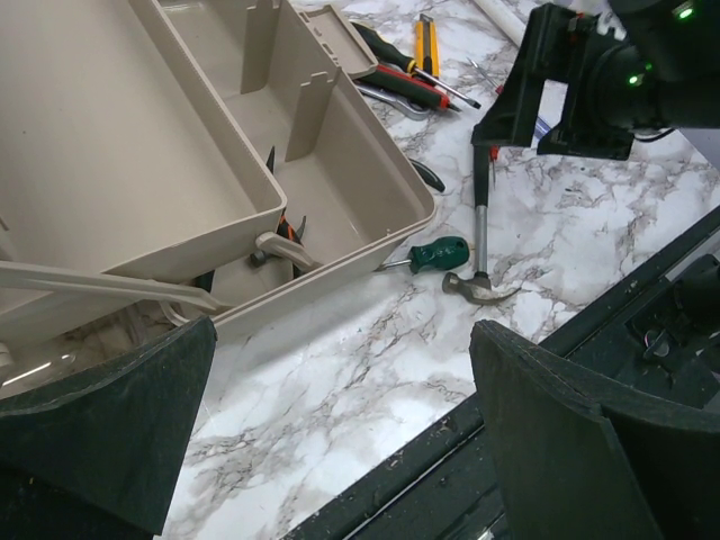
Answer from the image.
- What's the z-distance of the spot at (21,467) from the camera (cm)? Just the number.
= 6.4
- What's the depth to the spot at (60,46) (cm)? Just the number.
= 29.5
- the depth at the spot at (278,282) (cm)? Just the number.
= 40.1
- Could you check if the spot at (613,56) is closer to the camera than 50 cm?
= Yep.
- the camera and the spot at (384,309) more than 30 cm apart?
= Yep.
